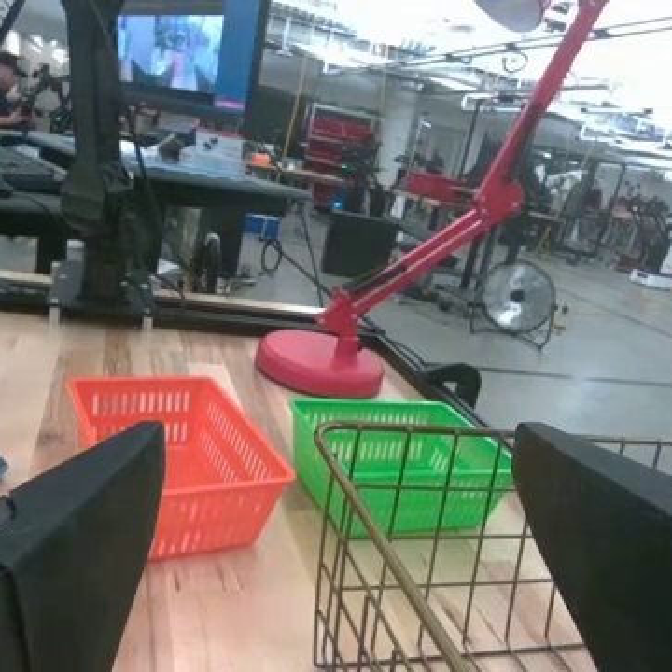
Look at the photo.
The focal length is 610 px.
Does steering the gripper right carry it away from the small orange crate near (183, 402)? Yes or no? yes
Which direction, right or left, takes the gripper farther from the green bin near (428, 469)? left
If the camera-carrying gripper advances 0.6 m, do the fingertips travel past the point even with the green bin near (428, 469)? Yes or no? yes
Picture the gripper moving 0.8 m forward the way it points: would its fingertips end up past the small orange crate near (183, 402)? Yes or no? yes
